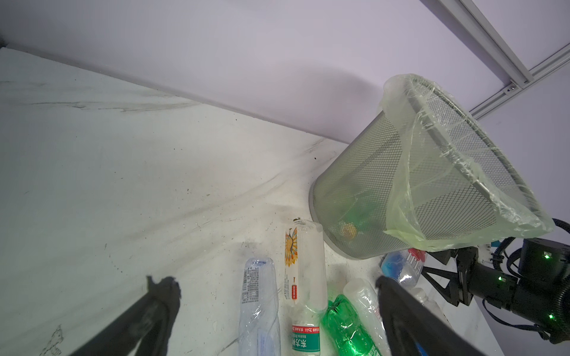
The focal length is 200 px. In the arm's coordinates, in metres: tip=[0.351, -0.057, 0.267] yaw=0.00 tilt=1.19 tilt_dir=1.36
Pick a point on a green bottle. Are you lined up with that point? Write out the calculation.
Green bottle: pixel (341, 323)
Where the gripper would land if it went straight down: (196, 325)
Error right in the picture ≈ 0.216 m
Error up in the picture ≈ 0.004 m
Picture right, in the arm's axes = (cos(yaw), sin(yaw)) = (cos(0.00), sin(0.00)) = (1.000, 0.000)
Picture up, in the arm's axes = (-sin(yaw), cos(yaw)) = (0.000, 1.000)
Move = error right · picture right + error up · picture up = 0.216 · (1.000, 0.000) + 0.004 · (0.000, 1.000) = (0.216, 0.004) m
New position = tip + move = (0.351, -0.057) + (0.216, 0.004) = (0.567, -0.053) m
Distance to move = √(0.216² + 0.004²) = 0.216 m
Lined up (within 0.02 m)? 0.216 ≥ 0.02, so no
